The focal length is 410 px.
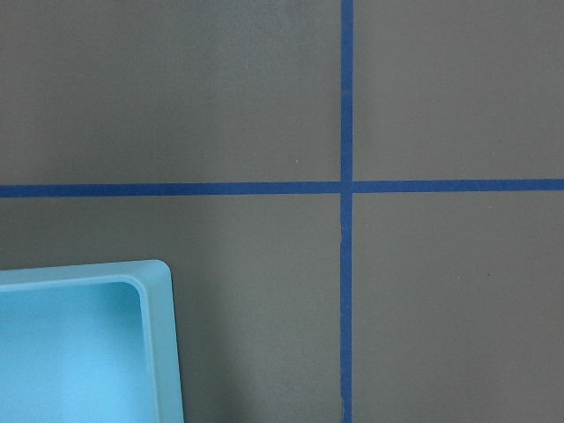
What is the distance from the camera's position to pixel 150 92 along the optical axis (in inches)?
13.06

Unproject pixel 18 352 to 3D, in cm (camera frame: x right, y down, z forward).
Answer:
(-21.8, 11.8, 33.5)

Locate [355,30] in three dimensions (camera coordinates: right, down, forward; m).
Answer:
(0.061, -0.149, 0.337)

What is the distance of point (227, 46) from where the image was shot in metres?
0.33

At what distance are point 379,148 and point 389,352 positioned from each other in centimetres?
17.8

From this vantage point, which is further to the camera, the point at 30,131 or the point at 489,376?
the point at 489,376

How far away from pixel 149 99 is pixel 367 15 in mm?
192

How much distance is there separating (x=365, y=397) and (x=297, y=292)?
11.3 cm

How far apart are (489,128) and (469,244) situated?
10.1 cm

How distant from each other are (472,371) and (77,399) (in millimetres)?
343

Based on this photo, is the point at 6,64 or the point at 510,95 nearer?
the point at 6,64

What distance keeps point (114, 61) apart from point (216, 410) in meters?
0.30

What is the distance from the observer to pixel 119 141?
0.33 metres

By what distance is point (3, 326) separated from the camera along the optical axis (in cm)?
33.4

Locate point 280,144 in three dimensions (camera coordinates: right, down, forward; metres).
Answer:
(-0.001, -0.054, 0.340)

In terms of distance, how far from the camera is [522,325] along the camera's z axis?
0.36 m

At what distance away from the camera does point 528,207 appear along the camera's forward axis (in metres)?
0.35

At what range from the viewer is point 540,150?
13.84 inches

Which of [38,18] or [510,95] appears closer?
[38,18]

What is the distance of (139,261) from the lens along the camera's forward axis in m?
0.34

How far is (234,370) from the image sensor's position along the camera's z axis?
351 millimetres
